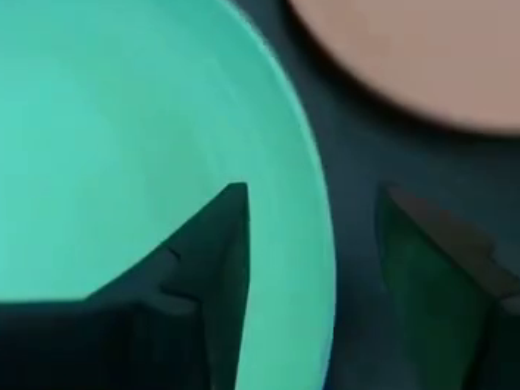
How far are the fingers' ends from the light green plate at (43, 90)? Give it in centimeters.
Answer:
Roughly 14.2cm
